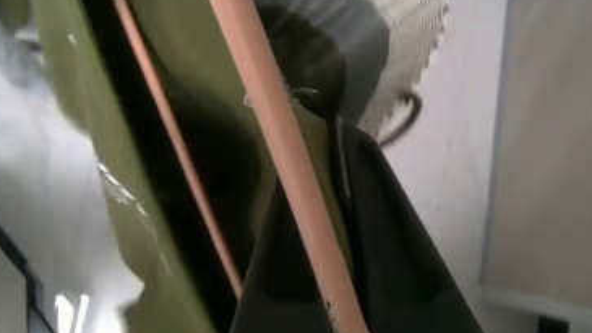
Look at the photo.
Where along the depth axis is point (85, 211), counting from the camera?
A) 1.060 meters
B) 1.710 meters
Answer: A) 1.060 meters
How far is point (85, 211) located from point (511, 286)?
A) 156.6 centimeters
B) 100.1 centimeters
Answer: B) 100.1 centimeters
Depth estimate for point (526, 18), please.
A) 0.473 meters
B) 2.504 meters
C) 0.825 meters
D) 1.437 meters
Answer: D) 1.437 meters
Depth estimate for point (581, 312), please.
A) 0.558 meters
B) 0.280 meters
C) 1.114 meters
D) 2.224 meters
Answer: C) 1.114 meters
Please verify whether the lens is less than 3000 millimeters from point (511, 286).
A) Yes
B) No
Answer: A) Yes
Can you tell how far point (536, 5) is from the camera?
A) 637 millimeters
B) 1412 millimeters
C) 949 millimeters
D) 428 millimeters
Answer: B) 1412 millimeters
